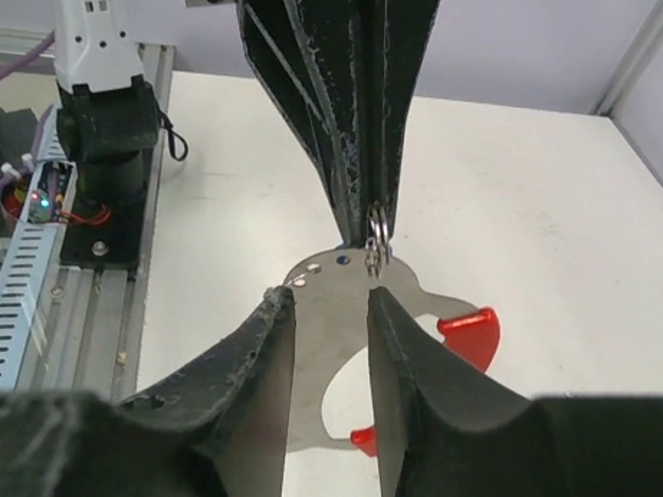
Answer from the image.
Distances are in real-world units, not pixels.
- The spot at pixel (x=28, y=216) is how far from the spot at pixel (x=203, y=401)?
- 554 mm
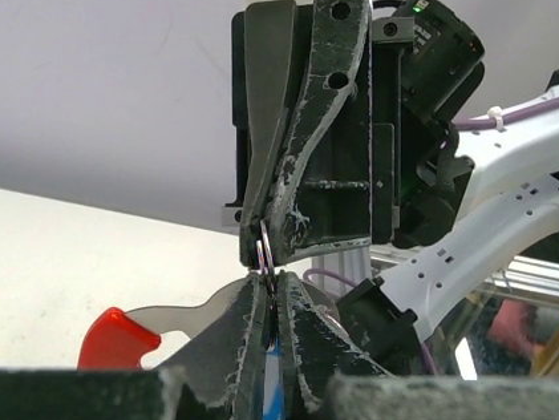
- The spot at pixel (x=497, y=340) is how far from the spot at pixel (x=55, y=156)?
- 676 mm
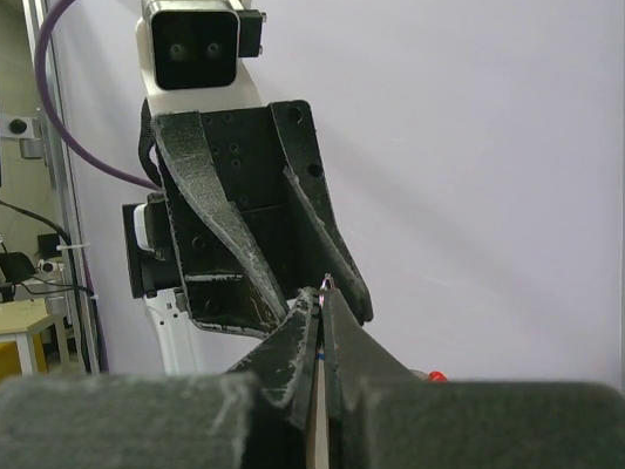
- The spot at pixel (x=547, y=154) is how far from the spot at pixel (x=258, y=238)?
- 757 mm
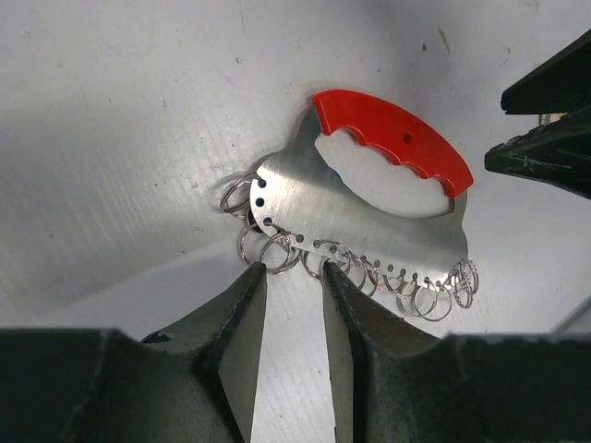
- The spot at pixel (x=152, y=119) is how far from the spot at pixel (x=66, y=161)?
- 37 mm
